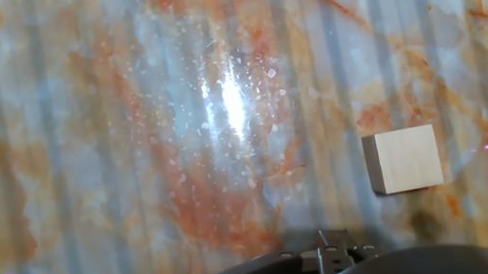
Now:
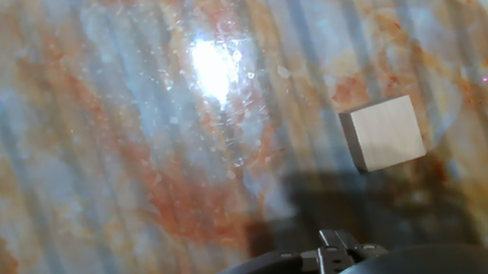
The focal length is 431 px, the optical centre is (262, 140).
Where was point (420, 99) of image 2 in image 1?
[441, 133]
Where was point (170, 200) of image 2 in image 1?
[191, 201]
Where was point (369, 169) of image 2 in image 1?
[388, 190]
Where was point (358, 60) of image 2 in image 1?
[385, 90]
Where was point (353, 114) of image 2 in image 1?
[377, 136]
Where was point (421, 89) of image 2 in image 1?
[443, 124]
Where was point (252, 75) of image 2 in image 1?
[283, 92]
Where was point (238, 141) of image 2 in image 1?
[263, 152]
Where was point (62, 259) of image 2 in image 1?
[80, 245]
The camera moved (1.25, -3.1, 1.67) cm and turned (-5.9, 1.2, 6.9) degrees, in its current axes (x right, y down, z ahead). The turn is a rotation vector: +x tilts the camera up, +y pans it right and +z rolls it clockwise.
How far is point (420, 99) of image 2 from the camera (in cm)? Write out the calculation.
In image 1: (441, 133)
Lens distortion: small
With the camera's turn undone = (441, 133) rotated by (5.9, -1.2, -6.9) degrees = (427, 68)
Shift in y = 68 - 99 = -31 px
Pixels from centre = 68 - 140 = -72 px
Depth = (focal length * move down - pixels from centre * move ahead) / shift = (431 * (-3.1) - (-72) * 1.67) / (-31) = (-1336.1 - (-120.24)) / (-31) = -1215.86 / (-31) = 39.2 cm
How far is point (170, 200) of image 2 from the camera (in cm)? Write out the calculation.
In image 1: (191, 201)
Lens distortion: small
With the camera's turn undone = (191, 201) rotated by (5.9, -1.2, -6.9) degrees = (188, 165)
Shift in y = 165 - 200 = -35 px
Pixels from centre = 165 - 140 = 25 px
Depth = (focal length * move down - pixels from centre * move ahead) / shift = (431 * (-3.1) - 25 * 1.67) / (-35) = (-1336.1 - 41.75) / (-35) = -1377.85 / (-35) = 39.4 cm
